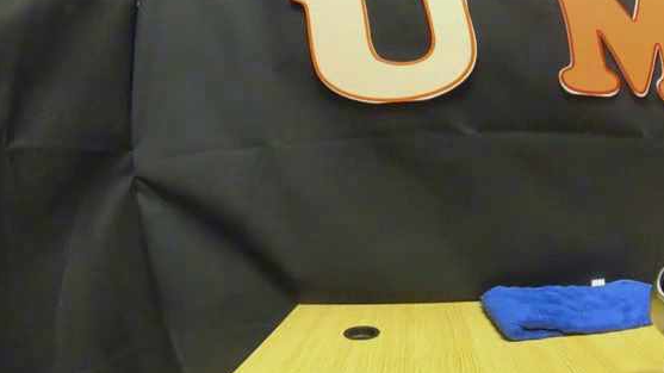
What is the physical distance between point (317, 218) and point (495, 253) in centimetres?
31.7

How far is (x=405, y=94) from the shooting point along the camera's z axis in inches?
24.25

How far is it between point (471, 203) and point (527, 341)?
0.27m

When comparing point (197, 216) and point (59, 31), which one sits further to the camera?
point (197, 216)

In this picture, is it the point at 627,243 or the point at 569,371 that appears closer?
the point at 569,371

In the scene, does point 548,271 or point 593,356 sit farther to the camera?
point 548,271

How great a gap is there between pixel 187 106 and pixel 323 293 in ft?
1.51

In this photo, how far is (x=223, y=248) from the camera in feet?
2.16

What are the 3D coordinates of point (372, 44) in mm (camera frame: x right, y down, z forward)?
(72, -281, 618)

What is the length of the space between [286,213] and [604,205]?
1.875 feet

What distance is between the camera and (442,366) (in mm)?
407

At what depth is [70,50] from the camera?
0.47 m

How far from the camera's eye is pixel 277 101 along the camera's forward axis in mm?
645

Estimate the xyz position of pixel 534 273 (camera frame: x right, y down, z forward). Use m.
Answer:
(0.365, 0.159, 0.597)

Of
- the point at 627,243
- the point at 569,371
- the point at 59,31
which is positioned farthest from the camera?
the point at 627,243

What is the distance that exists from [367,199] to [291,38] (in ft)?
1.15

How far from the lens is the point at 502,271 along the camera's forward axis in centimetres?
61.0

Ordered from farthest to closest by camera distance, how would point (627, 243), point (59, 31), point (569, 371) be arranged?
1. point (627, 243)
2. point (59, 31)
3. point (569, 371)

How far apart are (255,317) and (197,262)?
162 mm

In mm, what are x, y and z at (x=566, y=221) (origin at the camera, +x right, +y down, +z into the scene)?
(410, 49, 574)

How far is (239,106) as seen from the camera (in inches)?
25.66

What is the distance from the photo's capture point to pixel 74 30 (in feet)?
1.55

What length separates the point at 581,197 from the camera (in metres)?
0.56
